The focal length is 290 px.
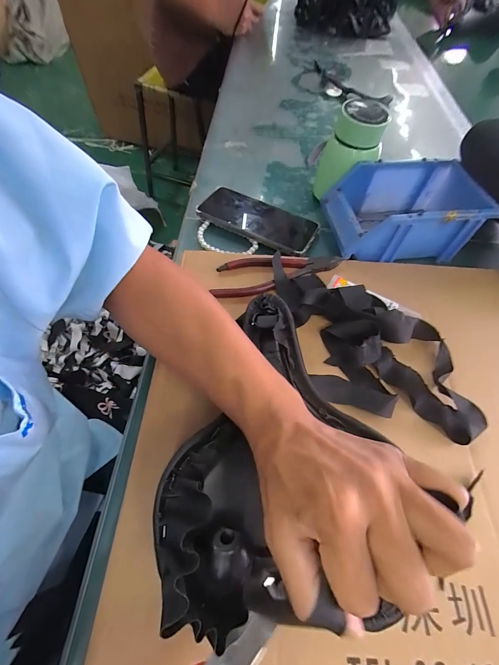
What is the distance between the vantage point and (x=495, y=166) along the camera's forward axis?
362mm

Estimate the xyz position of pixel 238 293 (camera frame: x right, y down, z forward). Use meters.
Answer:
(-0.013, -0.045, 0.332)

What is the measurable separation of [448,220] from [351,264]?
114 mm

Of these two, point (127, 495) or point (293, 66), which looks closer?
point (127, 495)

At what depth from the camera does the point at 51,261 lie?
0.174m

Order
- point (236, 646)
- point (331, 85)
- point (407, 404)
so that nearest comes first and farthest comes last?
point (236, 646)
point (407, 404)
point (331, 85)

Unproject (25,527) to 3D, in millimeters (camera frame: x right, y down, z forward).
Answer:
(-197, 171, 252)

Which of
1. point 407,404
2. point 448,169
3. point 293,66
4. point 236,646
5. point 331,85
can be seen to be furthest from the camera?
point 293,66

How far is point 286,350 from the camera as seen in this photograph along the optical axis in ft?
0.846

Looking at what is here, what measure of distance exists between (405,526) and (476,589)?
16.2cm

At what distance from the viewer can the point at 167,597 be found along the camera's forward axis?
0.539 ft

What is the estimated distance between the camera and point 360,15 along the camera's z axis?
0.949 meters

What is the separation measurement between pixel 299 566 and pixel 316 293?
0.232 m

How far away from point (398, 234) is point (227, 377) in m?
0.279

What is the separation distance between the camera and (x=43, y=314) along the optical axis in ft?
0.609

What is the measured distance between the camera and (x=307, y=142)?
0.564 m

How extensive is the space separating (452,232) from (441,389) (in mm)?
206

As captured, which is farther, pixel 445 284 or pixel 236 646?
pixel 445 284

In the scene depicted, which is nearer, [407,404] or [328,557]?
[328,557]

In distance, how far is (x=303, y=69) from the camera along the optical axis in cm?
83.7

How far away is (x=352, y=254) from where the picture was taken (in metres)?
0.362

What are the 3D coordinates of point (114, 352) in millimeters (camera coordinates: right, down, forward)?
(-495, 74, 1052)

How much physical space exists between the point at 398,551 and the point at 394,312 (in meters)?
0.225
